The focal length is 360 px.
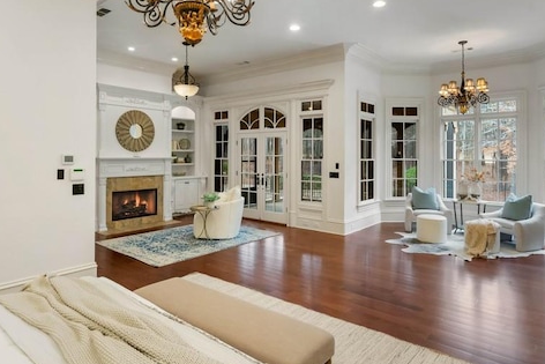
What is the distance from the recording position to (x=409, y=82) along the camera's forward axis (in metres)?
7.49

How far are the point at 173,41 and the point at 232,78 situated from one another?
2193 millimetres

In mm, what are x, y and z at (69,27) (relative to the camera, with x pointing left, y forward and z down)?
(2066, 3485, -1579)

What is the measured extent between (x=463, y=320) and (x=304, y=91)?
186 inches

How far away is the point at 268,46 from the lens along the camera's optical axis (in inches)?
243

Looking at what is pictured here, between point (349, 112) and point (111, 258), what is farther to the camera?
point (349, 112)

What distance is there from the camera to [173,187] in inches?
315

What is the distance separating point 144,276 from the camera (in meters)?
4.23

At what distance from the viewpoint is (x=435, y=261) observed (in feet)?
16.0

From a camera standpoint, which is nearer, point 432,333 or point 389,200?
point 432,333

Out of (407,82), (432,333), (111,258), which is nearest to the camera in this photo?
(432,333)

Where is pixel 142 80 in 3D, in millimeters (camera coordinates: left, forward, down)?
(2724, 7274, -2136)

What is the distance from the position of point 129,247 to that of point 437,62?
6.76 meters

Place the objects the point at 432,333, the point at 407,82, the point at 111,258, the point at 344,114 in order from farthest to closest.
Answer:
the point at 407,82 → the point at 344,114 → the point at 111,258 → the point at 432,333

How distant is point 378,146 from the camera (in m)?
7.33

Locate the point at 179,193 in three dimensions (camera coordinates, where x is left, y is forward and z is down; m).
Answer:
(2.13, 8.15, 0.25)

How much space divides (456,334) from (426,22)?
4.16m

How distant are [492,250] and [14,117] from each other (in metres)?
6.01

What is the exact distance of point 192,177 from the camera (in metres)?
8.41

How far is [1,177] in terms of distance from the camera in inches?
124

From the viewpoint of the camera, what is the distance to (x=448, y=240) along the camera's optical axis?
5893mm

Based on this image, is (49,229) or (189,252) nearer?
(49,229)

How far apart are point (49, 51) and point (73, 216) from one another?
1656 millimetres
